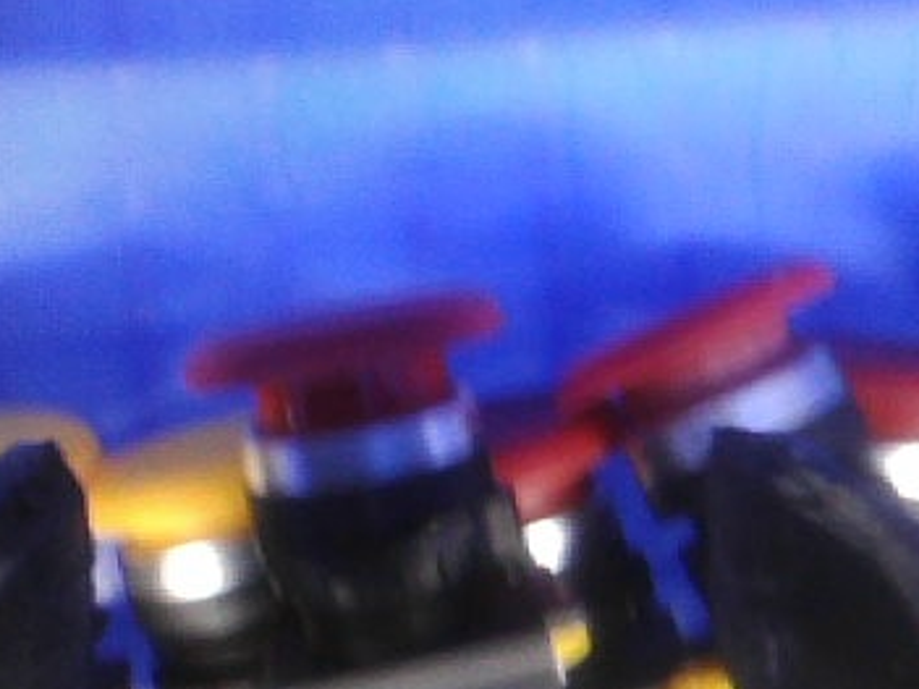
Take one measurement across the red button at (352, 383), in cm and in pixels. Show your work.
True size ≈ 1.3 cm
Opposite edges: (338, 313), (361, 426)
Apparent size = √((361 − 338)² + (426 − 313)²) = 115 px
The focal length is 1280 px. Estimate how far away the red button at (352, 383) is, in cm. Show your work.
Distance from the camera = focal length × true size / apparent size = 1280 × 1.3 / 115 = 14.5 cm
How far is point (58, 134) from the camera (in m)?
0.197
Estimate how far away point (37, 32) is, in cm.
19.7
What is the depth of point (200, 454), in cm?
17.4
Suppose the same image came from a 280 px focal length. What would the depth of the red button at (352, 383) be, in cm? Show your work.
Distance from the camera = focal length × true size / apparent size = 280 × 1.3 / 115 = 3.2 cm
